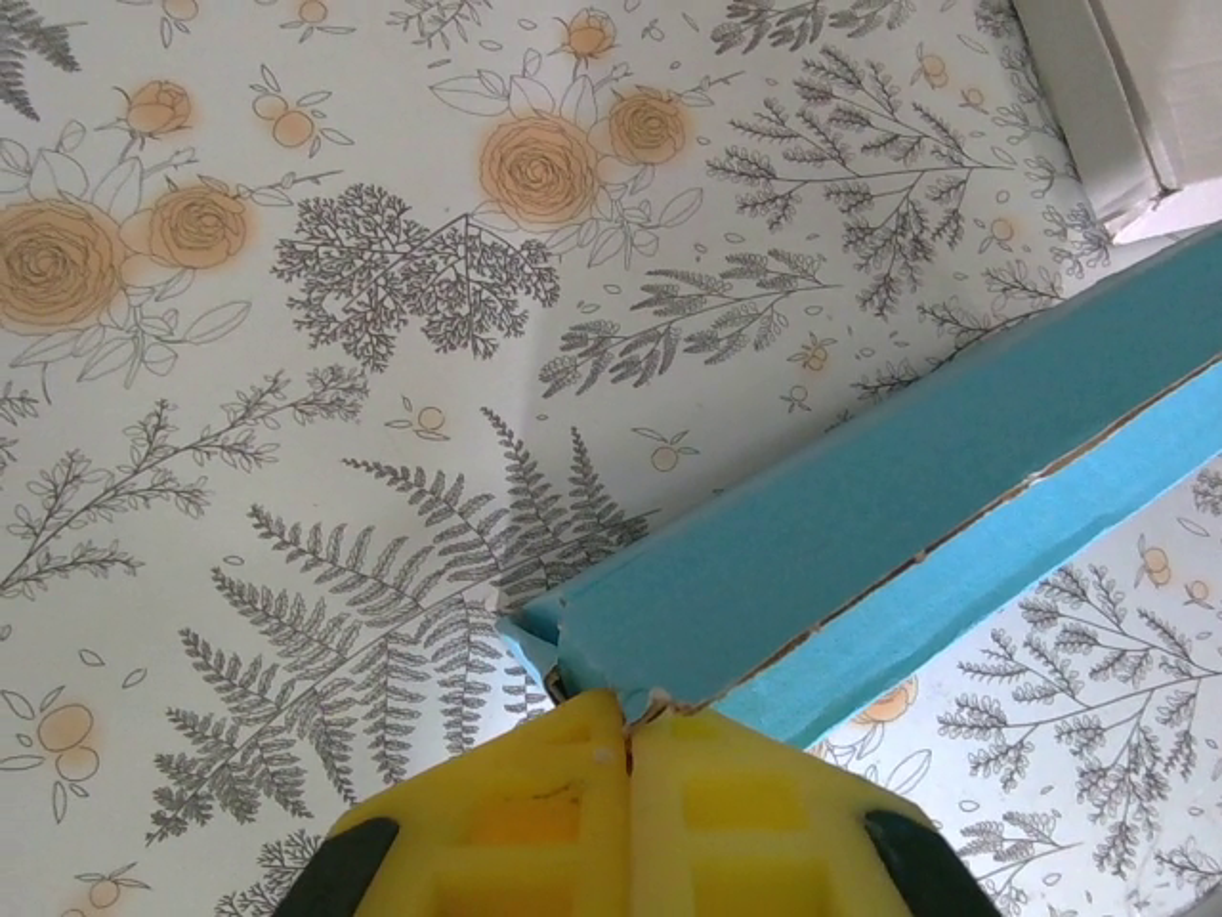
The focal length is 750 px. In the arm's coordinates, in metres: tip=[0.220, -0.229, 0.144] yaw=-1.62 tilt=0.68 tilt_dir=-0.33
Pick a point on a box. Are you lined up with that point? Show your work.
Box: at (1131, 67)
Going straight down, the gripper lands at: (534, 662)
Gap right in the image ~ 0.205 m
Gap up in the image ~ 0.200 m
Image right, in the arm's axes = (cos(yaw), sin(yaw)) = (cos(-1.62), sin(-1.62)) = (-0.049, -0.999)
Image up, in the arm's axes = (-sin(yaw), cos(yaw)) = (0.999, -0.049)
Move = gap right * image right + gap up * image up = 0.205 * (-0.049, -0.999) + 0.200 * (0.999, -0.049) = (0.190, -0.215) m
New position = tip + move = (0.220, -0.229) + (0.190, -0.215) = (0.410, -0.444) m
Distance to move = sqrt(0.190**2 + (-0.215)**2) = 0.287 m
Lined up (within 0.02 m)? 0.287 >= 0.02, so no
